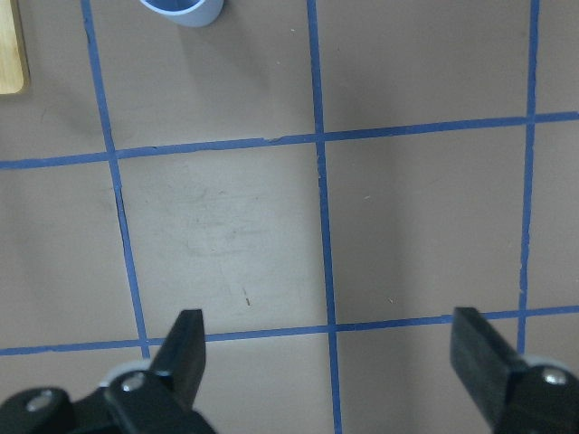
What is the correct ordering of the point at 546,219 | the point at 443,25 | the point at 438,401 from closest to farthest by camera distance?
the point at 443,25
the point at 546,219
the point at 438,401

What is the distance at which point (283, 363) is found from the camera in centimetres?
54.3

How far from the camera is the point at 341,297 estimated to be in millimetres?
524

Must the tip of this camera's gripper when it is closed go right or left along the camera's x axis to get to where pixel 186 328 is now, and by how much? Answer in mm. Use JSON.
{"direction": "left", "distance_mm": 45}

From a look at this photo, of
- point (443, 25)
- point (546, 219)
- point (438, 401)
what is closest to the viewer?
point (443, 25)

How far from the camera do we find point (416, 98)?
18.63 inches

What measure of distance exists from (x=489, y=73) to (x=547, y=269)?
0.248 meters

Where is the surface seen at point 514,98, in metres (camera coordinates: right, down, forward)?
(0.244, -0.132, 0.474)

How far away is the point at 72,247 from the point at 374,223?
0.362 meters

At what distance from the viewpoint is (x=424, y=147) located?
48.5 cm

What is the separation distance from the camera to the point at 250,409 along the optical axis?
1.829ft

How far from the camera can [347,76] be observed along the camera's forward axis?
468 mm

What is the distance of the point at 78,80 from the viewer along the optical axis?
1.529 ft

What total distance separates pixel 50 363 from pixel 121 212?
228 millimetres

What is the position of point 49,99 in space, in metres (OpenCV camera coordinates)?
(-0.276, -0.129, 0.470)

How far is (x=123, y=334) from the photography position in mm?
533

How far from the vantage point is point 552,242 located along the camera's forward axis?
511 mm

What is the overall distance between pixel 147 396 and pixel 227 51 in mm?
429

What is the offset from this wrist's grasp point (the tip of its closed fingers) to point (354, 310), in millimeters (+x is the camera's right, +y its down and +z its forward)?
(60, 80, 369)

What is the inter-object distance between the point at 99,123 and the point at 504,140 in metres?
0.461

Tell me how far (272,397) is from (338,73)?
0.412 metres

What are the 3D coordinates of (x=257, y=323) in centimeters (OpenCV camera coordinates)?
(-5.0, 13.5, 53.1)

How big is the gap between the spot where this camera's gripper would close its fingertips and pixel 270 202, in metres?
0.345

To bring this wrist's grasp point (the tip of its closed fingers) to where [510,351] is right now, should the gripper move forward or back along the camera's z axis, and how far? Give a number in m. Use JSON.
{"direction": "back", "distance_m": 0.045}

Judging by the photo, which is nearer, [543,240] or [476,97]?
[476,97]

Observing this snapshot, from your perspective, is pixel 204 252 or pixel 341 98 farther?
pixel 204 252

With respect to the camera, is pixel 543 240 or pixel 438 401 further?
pixel 438 401
